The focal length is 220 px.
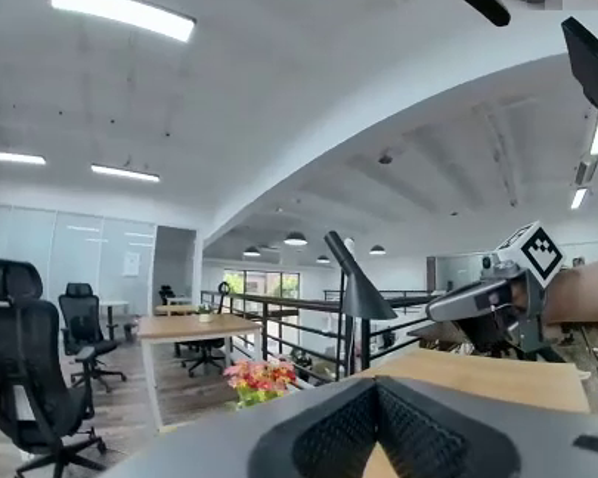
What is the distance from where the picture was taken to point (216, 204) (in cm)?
505.7

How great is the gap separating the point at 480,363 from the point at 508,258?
2.889ft

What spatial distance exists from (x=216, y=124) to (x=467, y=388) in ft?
14.446

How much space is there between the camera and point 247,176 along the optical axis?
3.477 meters

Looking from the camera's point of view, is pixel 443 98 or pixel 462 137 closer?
pixel 443 98

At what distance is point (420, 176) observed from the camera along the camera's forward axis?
416.2 centimetres

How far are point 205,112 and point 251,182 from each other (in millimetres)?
1457

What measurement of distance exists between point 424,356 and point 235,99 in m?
3.720

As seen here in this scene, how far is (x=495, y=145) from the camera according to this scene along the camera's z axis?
2.472 metres

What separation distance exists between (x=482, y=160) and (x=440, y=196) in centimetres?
187.2

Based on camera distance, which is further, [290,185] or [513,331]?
[290,185]

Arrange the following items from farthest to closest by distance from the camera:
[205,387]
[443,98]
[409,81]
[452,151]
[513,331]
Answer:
[452,151] → [205,387] → [409,81] → [443,98] → [513,331]

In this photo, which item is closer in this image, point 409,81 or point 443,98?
point 443,98

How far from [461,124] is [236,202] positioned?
3507mm

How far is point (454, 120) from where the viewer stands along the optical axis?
8.025 ft

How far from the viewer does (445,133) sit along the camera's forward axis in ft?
9.076

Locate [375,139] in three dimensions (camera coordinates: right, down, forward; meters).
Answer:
(0.501, -0.718, 1.456)

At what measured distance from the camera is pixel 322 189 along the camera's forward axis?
18.025 ft

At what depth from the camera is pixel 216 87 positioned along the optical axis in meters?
2.885

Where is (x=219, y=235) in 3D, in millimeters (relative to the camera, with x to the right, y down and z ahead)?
(-1593, -87, 4615)

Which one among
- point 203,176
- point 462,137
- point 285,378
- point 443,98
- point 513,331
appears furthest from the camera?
point 203,176

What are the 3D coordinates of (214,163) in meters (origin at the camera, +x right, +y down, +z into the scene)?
(-1.784, -1.568, 4.738)

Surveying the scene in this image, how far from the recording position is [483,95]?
0.829m
